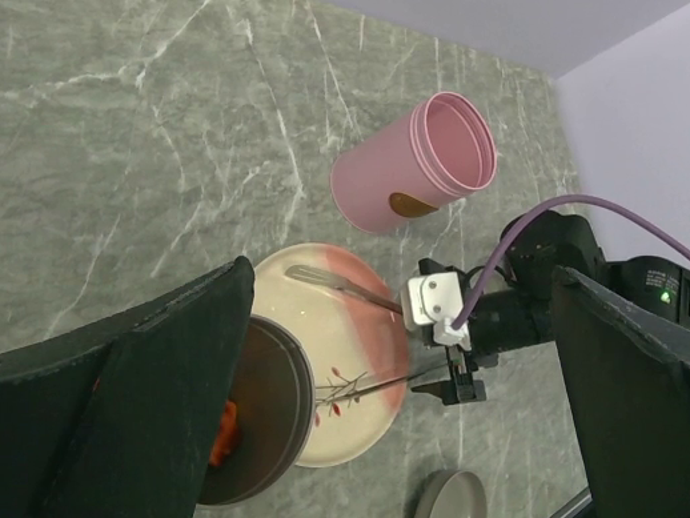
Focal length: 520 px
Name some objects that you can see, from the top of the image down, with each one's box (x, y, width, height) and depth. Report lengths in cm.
pink cup: [330, 92, 167, 141], 58.8 cm
fork: [285, 265, 117, 51], 51.9 cm
dark gray bowl: [198, 316, 116, 193], 33.5 cm

